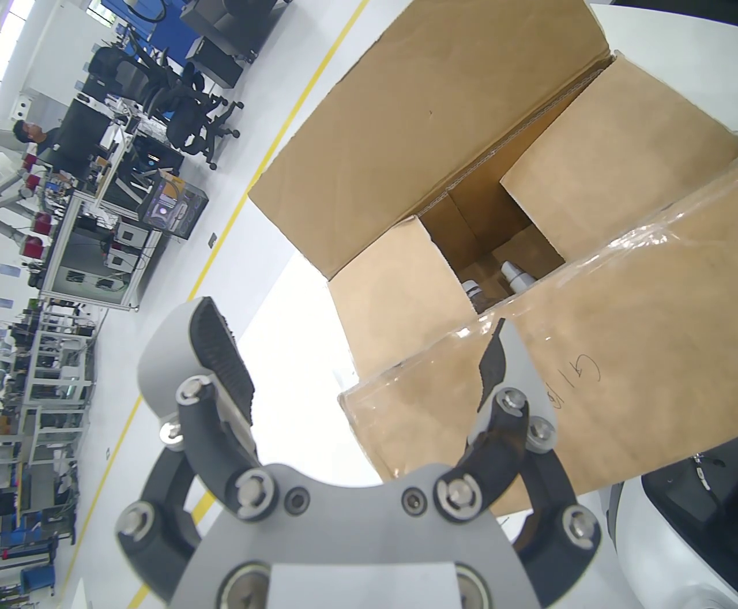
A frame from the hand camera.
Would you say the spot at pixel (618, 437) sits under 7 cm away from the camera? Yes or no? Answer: no
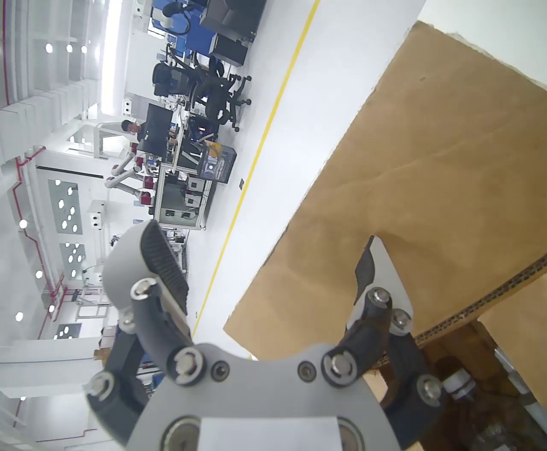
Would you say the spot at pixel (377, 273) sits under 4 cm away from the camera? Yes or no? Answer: no
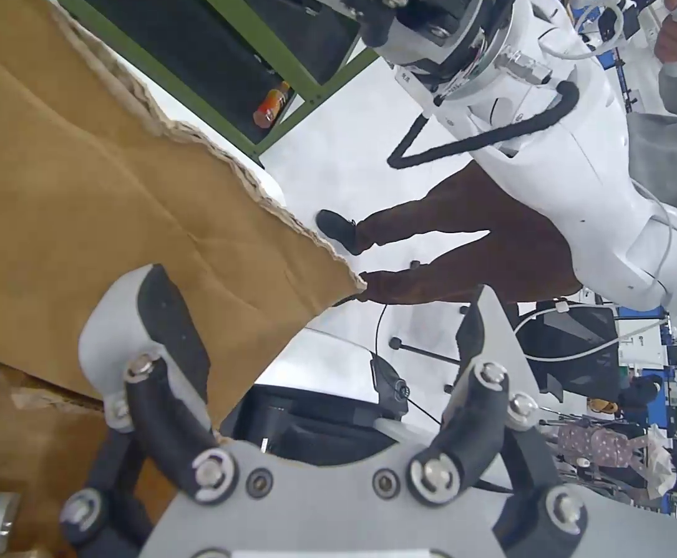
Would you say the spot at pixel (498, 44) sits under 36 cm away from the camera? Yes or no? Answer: yes
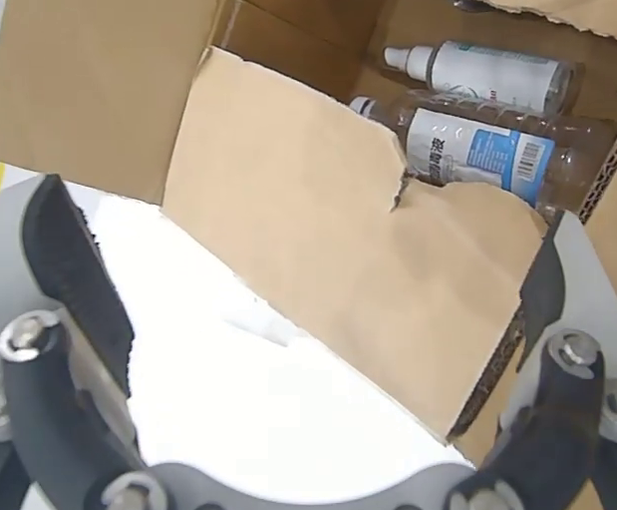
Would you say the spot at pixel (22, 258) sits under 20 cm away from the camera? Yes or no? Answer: yes
